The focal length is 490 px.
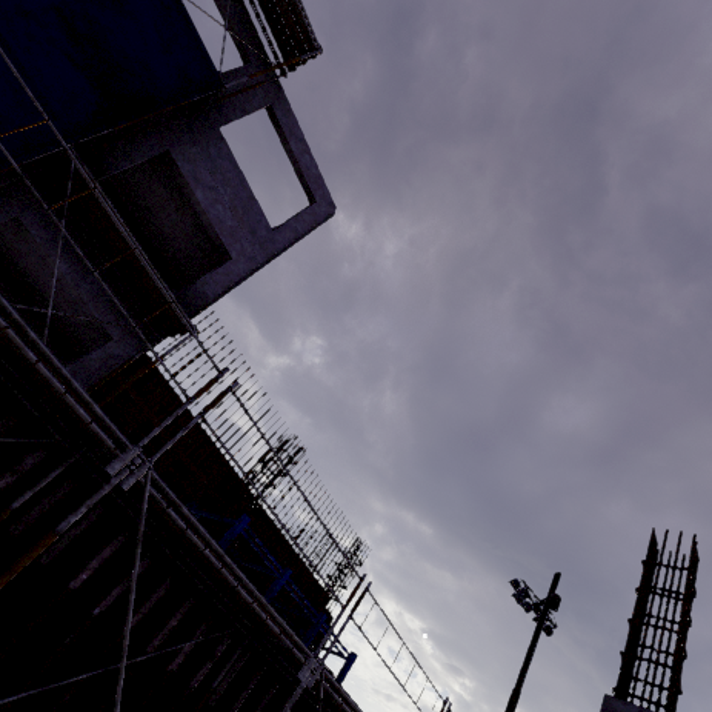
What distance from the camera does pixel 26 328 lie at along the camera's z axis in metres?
4.41

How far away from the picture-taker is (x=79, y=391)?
4.67 metres

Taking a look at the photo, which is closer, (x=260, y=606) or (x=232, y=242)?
(x=260, y=606)

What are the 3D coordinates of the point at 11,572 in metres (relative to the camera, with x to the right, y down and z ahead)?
(-2.96, 1.87, 4.11)

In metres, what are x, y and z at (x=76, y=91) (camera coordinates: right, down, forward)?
(-5.05, -4.70, 9.62)

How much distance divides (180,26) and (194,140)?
252cm

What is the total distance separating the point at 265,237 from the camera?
1484cm

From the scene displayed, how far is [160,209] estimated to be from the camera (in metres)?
15.2

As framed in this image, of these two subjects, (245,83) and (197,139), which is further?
(245,83)

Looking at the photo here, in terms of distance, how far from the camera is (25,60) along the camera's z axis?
909cm

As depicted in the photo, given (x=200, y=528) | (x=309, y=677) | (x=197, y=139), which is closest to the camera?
(x=200, y=528)

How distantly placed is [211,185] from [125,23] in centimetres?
380

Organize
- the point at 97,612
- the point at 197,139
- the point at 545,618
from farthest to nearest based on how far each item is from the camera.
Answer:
the point at 545,618 → the point at 197,139 → the point at 97,612

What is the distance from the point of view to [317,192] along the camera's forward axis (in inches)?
651

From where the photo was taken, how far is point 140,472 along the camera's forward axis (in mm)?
4984

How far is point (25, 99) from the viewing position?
9.03 m

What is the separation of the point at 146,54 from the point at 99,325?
5582 millimetres

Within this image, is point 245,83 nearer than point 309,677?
No

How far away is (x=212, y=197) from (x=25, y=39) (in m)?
5.01

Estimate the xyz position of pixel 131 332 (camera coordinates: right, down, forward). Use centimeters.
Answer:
(-523, -47, 1172)

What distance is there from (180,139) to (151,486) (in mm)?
10680

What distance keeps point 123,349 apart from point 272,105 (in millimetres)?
8632

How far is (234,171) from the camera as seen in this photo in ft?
46.7
